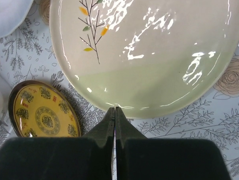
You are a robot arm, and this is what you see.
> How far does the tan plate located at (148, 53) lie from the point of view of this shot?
6.9 inches.
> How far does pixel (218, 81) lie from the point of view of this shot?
6.5 inches.
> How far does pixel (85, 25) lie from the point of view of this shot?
7.5 inches.
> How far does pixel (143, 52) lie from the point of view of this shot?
7.0 inches.
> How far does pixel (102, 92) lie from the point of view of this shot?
8.2 inches.
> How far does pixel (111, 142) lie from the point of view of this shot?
2.9 inches.
